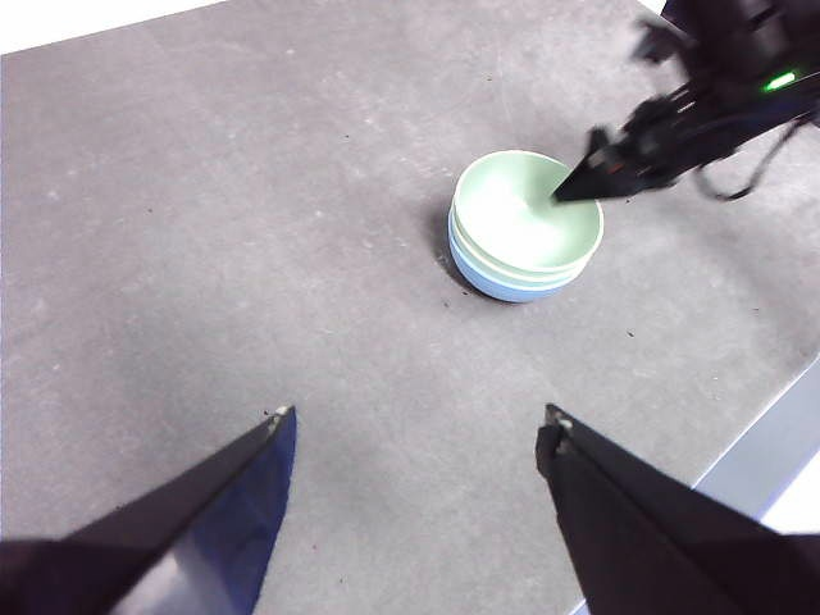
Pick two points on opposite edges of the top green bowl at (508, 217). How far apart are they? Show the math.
Physical size ~ 13.7 cm
Edges: (454, 201), (602, 225)
Size in the image = sqrt((602 - 454)**2 + (225 - 201)**2) = 150 px
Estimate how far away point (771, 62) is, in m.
0.365
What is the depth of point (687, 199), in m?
0.719
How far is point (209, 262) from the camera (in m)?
0.549
